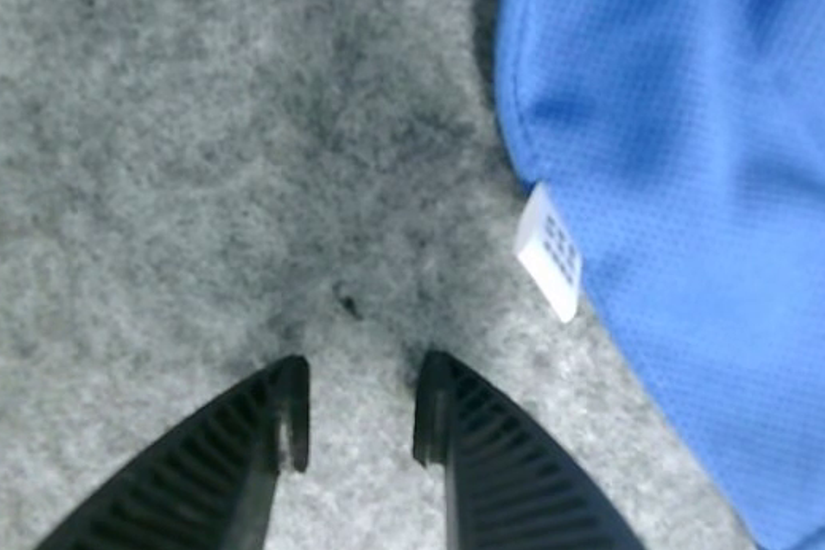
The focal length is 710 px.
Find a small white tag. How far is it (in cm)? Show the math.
Position in the image: (550, 250)
Edge pixels: (523, 208), (576, 309)
Apparent span = sqrt((576 - 523)^2 + (309 - 208)^2) = 114 px
Physical span: about 1.8 cm
Distance = focal length * physical span / apparent span = 710 * 1.8 / 114 = 11.2 cm
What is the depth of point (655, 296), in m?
0.12
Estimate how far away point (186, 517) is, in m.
0.09
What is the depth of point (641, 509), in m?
0.13
